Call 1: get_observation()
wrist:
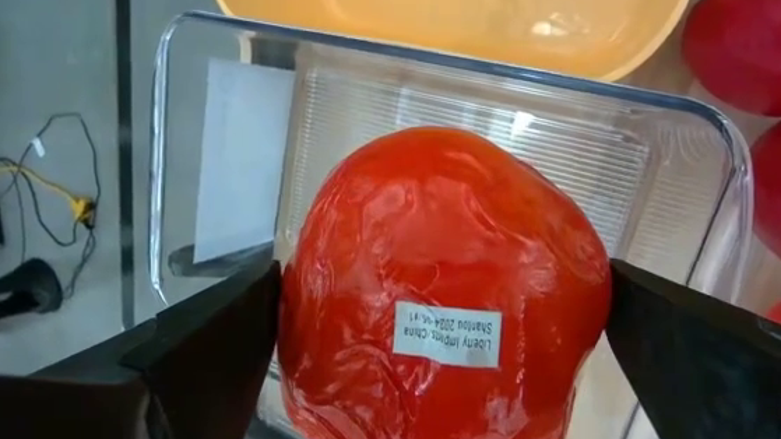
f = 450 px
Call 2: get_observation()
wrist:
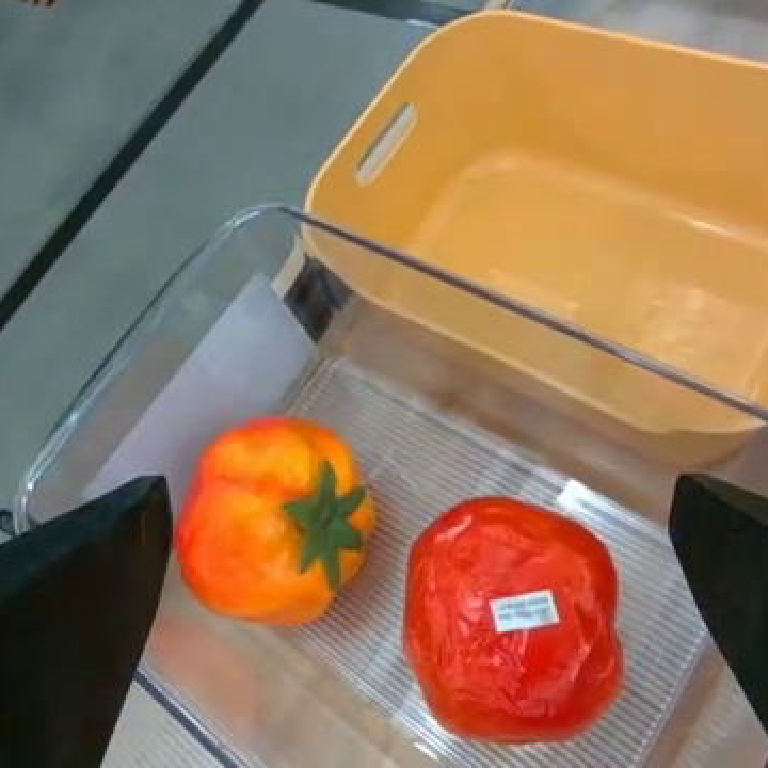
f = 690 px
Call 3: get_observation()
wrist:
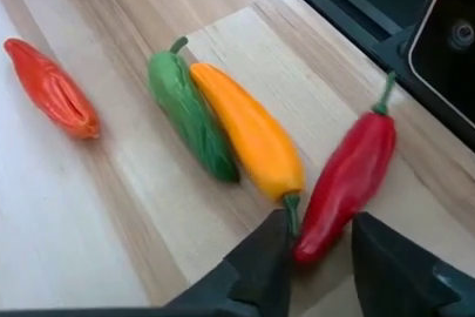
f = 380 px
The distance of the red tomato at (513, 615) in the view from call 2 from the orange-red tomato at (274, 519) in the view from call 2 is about 9 cm.
